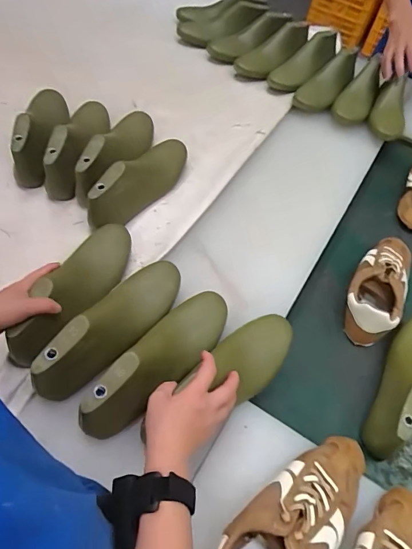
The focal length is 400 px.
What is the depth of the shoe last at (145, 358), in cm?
55.1
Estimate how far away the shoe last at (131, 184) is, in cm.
73.2
